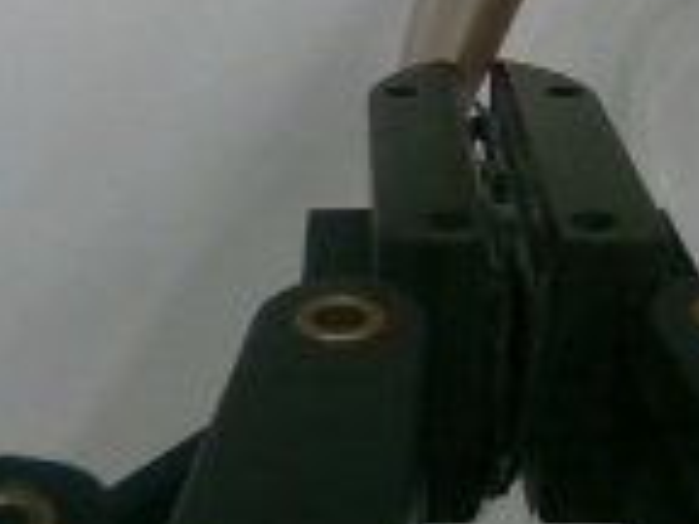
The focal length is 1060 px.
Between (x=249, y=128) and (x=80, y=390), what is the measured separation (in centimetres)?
4.2

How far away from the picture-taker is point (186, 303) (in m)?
0.141

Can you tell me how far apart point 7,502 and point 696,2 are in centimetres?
13.3

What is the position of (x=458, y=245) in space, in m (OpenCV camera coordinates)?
(0.009, -0.001, 0.082)

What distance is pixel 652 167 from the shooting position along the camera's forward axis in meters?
0.151

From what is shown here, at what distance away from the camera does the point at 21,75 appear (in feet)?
0.496

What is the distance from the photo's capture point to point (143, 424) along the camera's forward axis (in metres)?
0.136

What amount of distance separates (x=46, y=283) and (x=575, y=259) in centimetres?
8.3

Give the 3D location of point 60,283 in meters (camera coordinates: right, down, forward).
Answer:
(-0.038, 0.003, 0.141)

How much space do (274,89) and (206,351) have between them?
39 mm

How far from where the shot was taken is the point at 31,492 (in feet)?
0.211

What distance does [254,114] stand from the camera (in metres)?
0.151

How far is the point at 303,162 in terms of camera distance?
0.487 ft

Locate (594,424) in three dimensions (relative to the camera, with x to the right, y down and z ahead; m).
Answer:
(0.020, 0.013, 0.084)

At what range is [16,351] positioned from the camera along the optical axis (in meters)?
0.138

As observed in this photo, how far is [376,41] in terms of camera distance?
0.155m
